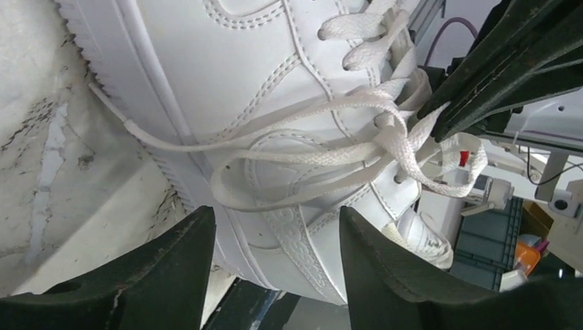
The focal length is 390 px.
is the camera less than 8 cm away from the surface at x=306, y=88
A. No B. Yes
A

